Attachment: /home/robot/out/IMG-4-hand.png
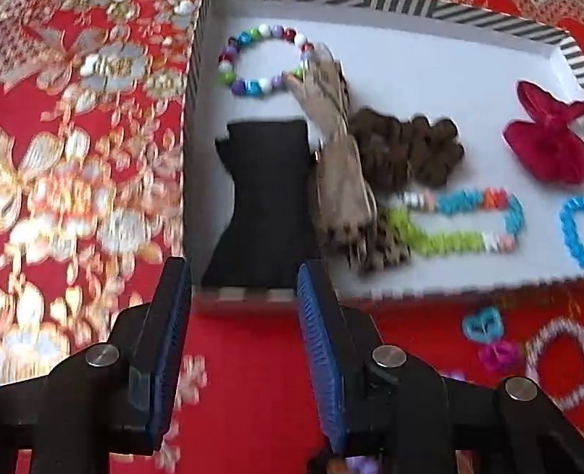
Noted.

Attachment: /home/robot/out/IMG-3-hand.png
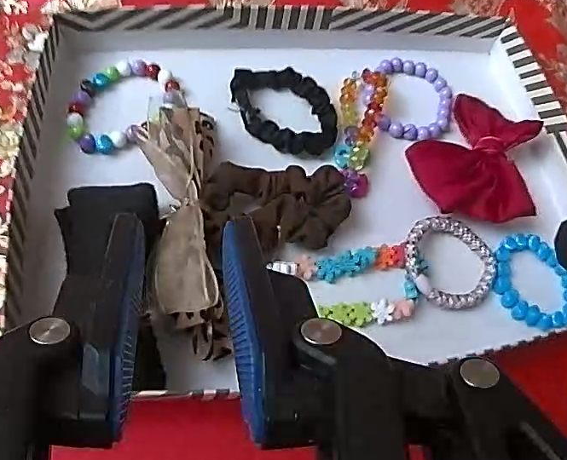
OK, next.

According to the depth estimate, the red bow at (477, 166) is 11.9 inches from the camera.
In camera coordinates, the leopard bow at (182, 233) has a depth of 9.3 inches.
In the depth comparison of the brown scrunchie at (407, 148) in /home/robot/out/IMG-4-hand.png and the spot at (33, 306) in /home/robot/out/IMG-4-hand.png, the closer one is the spot at (33, 306) in /home/robot/out/IMG-4-hand.png.
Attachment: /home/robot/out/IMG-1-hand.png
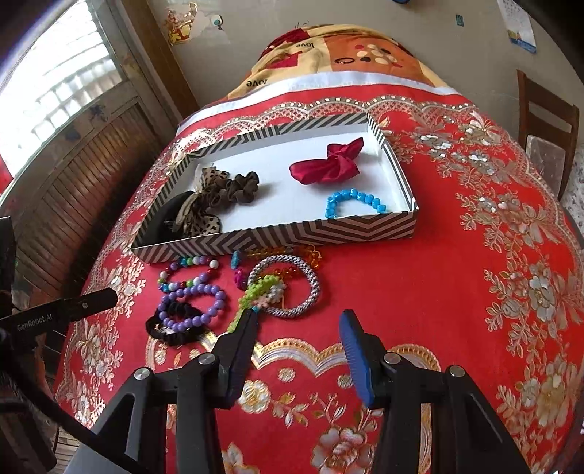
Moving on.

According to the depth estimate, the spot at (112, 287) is 10.6 inches from the camera.
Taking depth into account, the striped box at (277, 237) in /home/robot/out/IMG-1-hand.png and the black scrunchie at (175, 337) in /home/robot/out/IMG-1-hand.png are 5.5 inches apart.
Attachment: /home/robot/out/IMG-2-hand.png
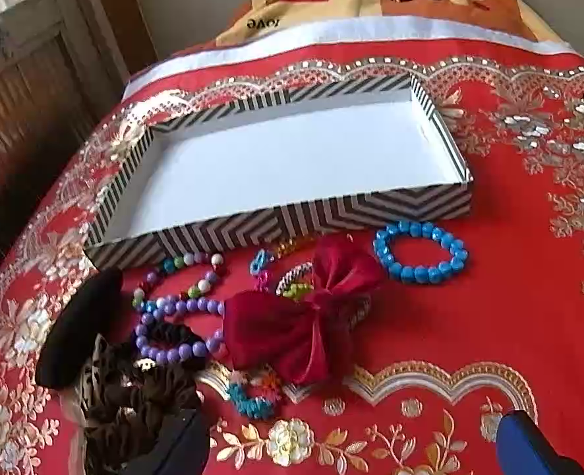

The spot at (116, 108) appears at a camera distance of 24.9 inches.
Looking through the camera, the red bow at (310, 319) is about 9.3 inches away.
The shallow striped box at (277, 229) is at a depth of 12.3 inches.
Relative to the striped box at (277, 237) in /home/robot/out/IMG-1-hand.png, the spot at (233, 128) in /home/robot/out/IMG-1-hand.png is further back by 7.8 inches.
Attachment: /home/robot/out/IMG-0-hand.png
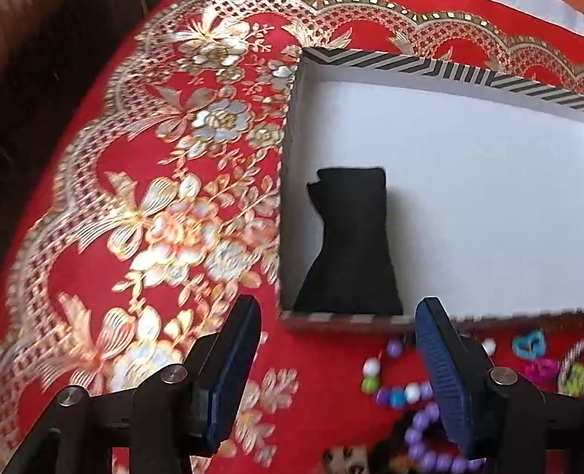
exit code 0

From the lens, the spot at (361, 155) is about 10.6 inches away.
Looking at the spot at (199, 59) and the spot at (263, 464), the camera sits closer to the spot at (263, 464).
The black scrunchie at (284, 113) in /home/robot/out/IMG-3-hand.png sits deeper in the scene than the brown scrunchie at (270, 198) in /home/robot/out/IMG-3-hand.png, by 1.8 inches.
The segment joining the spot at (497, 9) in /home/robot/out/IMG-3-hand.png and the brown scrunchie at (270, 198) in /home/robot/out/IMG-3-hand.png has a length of 11.3 inches.
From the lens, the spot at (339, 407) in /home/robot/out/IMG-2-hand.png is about 8.5 inches away.
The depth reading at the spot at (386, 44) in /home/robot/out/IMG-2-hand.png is 19.9 inches.
